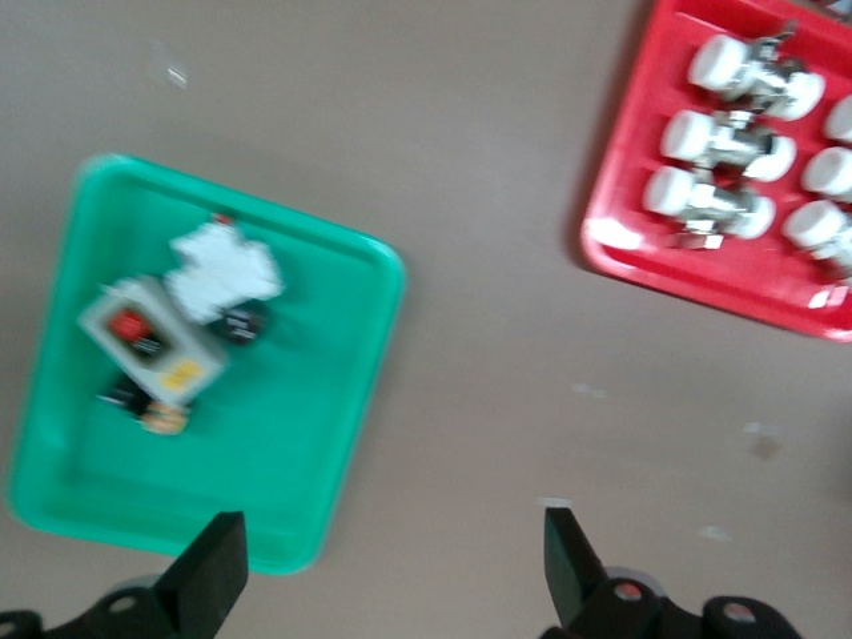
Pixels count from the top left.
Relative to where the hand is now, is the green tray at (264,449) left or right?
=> Left.
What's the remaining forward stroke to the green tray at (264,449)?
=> 31.3 centimeters.
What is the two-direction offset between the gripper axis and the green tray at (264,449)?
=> Left 14.6 centimeters / down 8.2 centimeters.
